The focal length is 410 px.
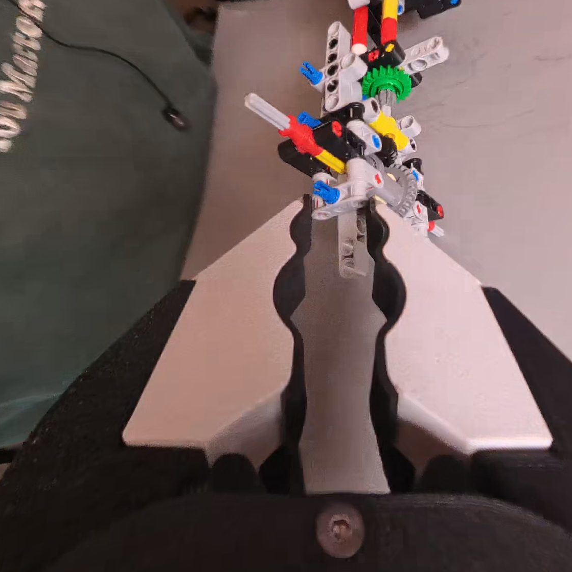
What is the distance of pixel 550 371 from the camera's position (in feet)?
0.230

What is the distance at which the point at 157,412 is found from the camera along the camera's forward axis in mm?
73

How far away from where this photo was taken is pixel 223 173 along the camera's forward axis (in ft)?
1.192

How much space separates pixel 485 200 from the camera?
195 millimetres

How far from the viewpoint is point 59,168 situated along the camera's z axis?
0.291 meters

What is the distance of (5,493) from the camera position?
0.066 m

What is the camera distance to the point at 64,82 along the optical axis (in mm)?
294

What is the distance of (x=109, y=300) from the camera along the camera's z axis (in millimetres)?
324

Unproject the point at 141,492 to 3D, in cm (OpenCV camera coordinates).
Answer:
(-1.9, 2.7, 6.4)

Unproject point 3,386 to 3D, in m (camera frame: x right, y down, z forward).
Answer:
(-0.174, 0.059, 0.298)

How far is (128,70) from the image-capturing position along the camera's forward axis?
1.061ft
